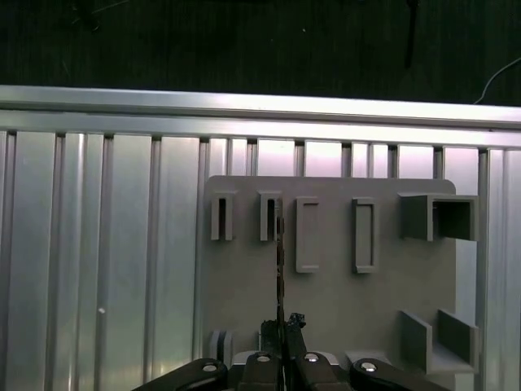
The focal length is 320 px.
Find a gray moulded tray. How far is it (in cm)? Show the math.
Location: (369, 270)
Endpoints: (200, 273), (454, 277)
Apparent size = √((454 - 200)² + (277 - 273)²) = 254 px
Physical size ≈ 20.9 cm
Depth = focal length × physical size / apparent size = 320 × 20.9 / 254 = 26.3 cm
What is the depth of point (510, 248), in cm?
27.3
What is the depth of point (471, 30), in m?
1.13
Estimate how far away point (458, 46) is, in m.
1.12
